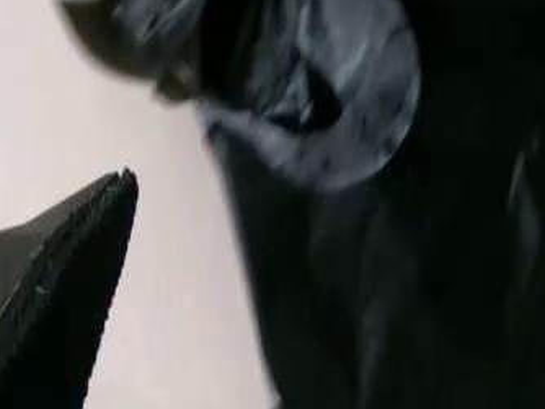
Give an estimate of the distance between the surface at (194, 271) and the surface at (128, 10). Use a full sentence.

The vector from the surface at (194, 271) to the surface at (128, 10) has a length of 12.0 cm.

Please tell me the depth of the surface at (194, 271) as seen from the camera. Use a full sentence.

Along the camera's viewing axis, the surface at (194, 271) is 26.2 cm out.

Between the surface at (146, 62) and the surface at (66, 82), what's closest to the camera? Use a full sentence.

In this photo, of the surface at (146, 62) and the surface at (66, 82), the one closer to the camera is the surface at (146, 62).

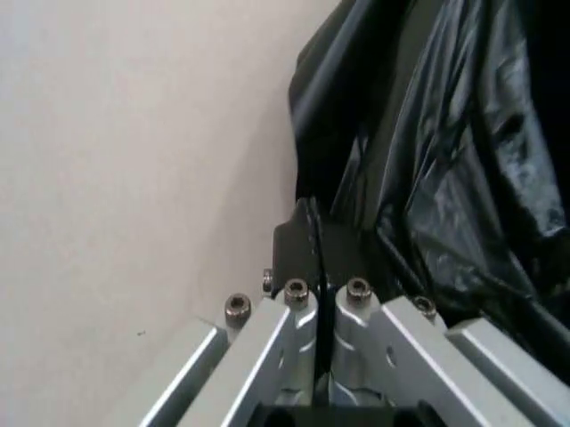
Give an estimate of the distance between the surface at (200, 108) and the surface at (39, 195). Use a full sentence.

The vector from the surface at (200, 108) to the surface at (39, 195) has a length of 12.5 cm.

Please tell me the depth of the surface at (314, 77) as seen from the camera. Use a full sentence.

Along the camera's viewing axis, the surface at (314, 77) is 15.6 cm out.

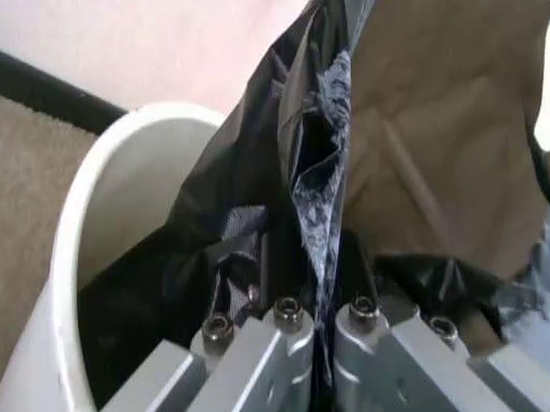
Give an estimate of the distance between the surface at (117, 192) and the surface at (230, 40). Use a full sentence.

The vector from the surface at (117, 192) to the surface at (230, 40) has a length of 27.0 cm.

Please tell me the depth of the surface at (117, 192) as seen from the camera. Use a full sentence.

Along the camera's viewing axis, the surface at (117, 192) is 27.4 cm out.

